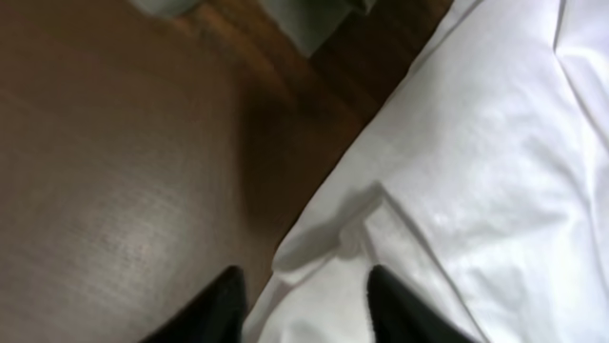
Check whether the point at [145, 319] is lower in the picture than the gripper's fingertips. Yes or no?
yes
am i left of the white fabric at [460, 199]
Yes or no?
yes
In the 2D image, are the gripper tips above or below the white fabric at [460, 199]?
below
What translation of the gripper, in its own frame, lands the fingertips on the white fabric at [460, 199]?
right by 0.094 m, down by 0.026 m and forward by 0.091 m
